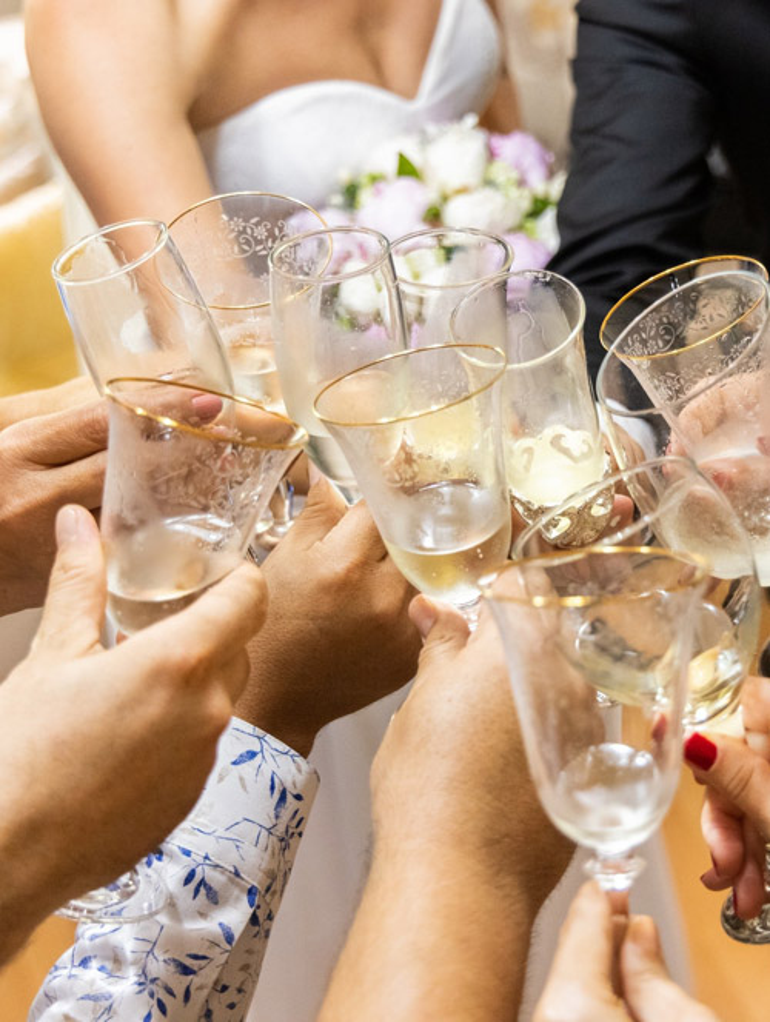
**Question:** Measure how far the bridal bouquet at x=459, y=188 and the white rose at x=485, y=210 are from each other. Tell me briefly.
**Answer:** Around 0.05 m.

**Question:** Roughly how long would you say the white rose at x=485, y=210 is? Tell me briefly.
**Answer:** It's about 0.08 m long.

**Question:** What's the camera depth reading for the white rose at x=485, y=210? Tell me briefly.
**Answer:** 1.60 m, roughly.

